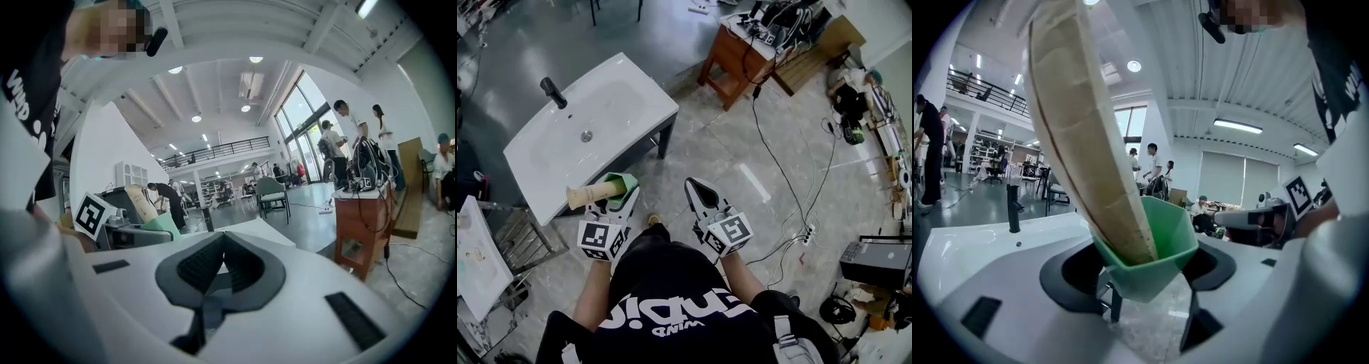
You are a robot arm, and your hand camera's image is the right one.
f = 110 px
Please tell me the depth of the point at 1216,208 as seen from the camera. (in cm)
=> approximately 308.5 centimetres
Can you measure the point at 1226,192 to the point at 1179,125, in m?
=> approximately 2.759 metres
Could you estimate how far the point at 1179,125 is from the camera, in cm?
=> approximately 293.2 centimetres
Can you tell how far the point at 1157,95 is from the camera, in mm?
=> approximately 1632 millimetres
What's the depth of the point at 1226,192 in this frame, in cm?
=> approximately 317.0 centimetres
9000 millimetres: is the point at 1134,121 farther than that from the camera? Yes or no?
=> no
